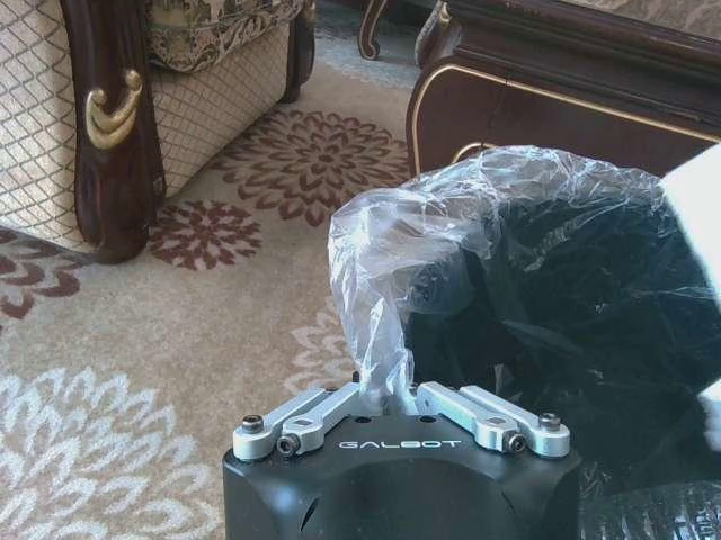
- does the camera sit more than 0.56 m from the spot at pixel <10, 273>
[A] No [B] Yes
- B
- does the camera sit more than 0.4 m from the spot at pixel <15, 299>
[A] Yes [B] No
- A
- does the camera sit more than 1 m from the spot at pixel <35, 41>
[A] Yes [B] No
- B
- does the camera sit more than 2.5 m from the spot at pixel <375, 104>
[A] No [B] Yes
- A
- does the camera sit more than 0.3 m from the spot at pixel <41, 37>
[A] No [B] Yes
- B
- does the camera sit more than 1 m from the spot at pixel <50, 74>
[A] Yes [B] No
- B
